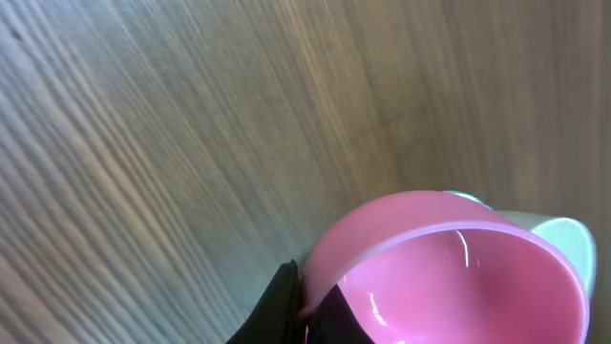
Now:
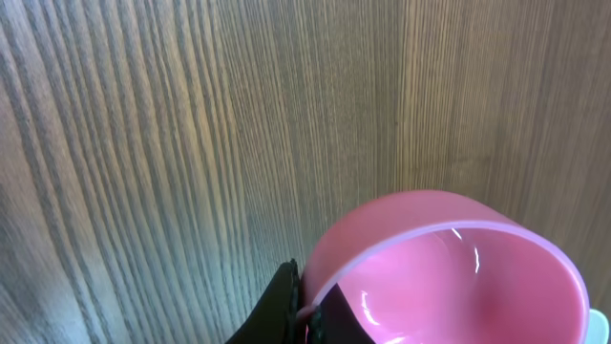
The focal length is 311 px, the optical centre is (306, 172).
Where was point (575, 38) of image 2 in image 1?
out of view
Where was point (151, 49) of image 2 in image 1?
[31, 118]
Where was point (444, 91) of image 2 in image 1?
[349, 58]
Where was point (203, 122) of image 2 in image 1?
[116, 169]
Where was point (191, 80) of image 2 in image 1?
[86, 134]
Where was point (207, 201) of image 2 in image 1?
[152, 242]
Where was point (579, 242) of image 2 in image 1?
[551, 154]
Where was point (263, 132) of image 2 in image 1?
[180, 158]
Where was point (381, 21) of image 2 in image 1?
[256, 14]
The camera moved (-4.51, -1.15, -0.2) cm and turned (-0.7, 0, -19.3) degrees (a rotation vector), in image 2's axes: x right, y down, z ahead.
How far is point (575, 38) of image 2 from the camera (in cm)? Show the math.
Same point in image 1: out of view, so can't triangulate
Depth ~ 25.9 cm
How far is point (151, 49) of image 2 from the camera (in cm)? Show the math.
Same point in image 1: (31, 118)
Lens distortion: small
Corrected for the turn = (31, 118) rotated by (0.7, 0, 19.3) degrees = (64, 26)
Shift in x = 64 - 151 = -87 px
Pixels from centre = 64 - 306 = -242 px
Depth = (focal length * move right - pixels from centre * move ahead) / shift = (311 * (-4.51) - (-242) * (-0.2)) / (-87) = (-1402.61 - 48.4) / (-87) = -1451.01 / (-87) = 16.7 cm
